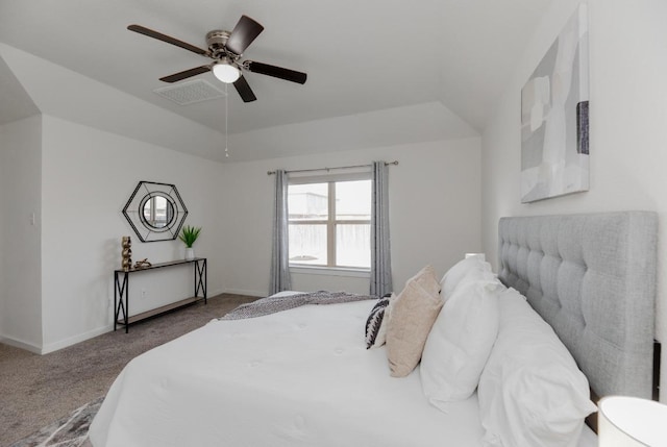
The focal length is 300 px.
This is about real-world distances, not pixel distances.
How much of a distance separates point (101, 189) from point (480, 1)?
13.0ft

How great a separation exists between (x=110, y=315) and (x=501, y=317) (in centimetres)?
405

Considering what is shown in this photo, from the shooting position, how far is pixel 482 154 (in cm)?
374

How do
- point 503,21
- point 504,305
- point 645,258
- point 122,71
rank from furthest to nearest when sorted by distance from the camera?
point 122,71, point 503,21, point 504,305, point 645,258

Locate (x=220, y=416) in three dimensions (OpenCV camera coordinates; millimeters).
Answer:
(-461, 786, 1217)

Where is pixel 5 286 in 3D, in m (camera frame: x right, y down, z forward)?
(-3.50, 0.67, 3.18)

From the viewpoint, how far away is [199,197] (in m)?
4.77

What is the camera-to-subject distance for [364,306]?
7.65ft

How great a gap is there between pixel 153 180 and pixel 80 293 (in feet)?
5.18

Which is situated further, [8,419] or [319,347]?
[8,419]

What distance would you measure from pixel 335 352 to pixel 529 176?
4.73 ft

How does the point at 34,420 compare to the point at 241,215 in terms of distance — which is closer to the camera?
the point at 34,420

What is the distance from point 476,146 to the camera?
3.82 metres

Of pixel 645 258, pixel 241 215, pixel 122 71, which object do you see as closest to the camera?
pixel 645 258

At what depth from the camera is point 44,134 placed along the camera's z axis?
289 centimetres

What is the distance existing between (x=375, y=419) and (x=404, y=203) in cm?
337

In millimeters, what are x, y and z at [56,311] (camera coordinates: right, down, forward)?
(-2787, 882, 3006)

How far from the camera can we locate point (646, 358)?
0.80 meters

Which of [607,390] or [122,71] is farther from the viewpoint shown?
[122,71]

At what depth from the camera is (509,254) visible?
6.50 ft

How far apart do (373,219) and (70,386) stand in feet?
11.4

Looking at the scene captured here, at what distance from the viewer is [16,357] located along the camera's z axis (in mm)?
2795

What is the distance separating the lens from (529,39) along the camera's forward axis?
67.5 inches
